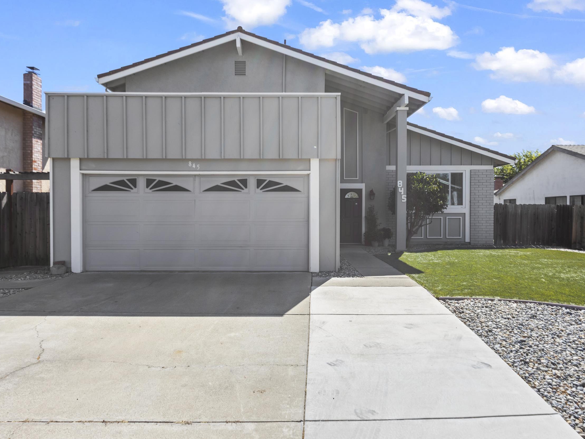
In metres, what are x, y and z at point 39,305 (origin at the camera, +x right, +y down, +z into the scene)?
(-4.14, 1.42, 6.93)

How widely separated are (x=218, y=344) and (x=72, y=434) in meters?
2.09

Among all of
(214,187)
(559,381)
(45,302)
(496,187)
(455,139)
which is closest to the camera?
(559,381)

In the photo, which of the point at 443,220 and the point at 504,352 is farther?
the point at 443,220

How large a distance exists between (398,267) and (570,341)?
5266mm

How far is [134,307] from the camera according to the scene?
6843mm

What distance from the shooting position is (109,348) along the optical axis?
4.96 metres

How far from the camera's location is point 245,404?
360 cm

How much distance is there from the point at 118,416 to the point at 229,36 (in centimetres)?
1058

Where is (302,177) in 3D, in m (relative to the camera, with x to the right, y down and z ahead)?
(0.23, -0.98, 9.96)

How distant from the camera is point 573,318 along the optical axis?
19.8 feet

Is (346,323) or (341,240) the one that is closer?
(346,323)

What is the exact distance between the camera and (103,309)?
21.9ft

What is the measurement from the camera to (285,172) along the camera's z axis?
32.4 ft

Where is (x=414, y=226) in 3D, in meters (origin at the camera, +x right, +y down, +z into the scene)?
(4.23, 0.23, 14.70)

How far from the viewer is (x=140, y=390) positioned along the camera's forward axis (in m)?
3.86

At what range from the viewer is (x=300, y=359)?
181 inches

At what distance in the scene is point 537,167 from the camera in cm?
2298

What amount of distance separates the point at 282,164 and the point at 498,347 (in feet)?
20.5

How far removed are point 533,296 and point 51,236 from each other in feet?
33.4

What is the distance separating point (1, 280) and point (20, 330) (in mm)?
4340

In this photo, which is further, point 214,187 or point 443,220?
point 443,220

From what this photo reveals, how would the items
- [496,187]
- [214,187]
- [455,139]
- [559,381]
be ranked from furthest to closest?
[496,187] → [455,139] → [214,187] → [559,381]
